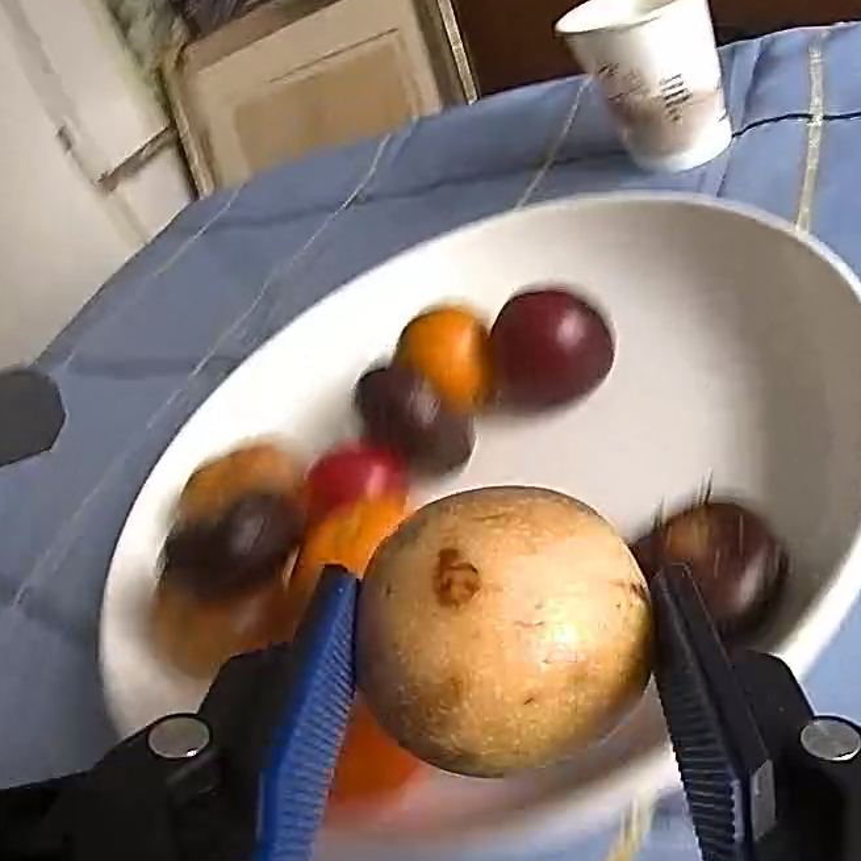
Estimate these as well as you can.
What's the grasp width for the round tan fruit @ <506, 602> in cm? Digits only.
4.1

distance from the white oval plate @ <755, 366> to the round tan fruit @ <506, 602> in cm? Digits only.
16.5

